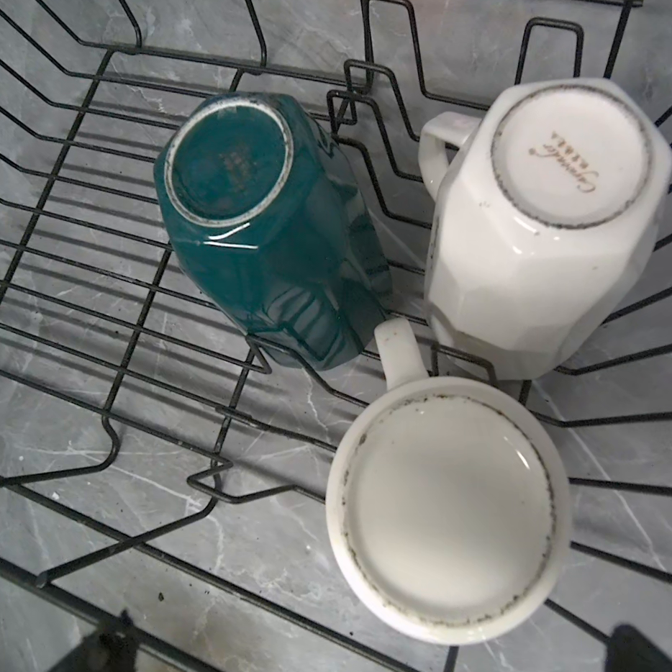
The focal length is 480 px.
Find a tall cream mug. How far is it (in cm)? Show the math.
Position in the image: (446, 510)
Opposite edges: (336, 454), (569, 535)
Apparent size = sqrt((569 - 336)^2 + (535 - 454)^2) = 247 px
Physical size ≈ 7.9 cm
Depth = focal length * physical size / apparent size = 480 * 7.9 / 247 = 15.4 cm
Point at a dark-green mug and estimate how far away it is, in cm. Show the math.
Position in the image: (236, 181)
Opposite edges: (182, 269), (362, 197)
Apparent size = sqrt((362 - 182)^2 + (269 - 197)^2) = 194 px
Physical size ≈ 7.1 cm
Depth = focal length * physical size / apparent size = 480 * 7.1 / 194 = 17.6 cm
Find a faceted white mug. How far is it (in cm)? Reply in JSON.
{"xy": [565, 167], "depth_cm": 14.5}
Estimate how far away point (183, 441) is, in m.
0.30
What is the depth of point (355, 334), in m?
0.24
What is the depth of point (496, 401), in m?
0.16
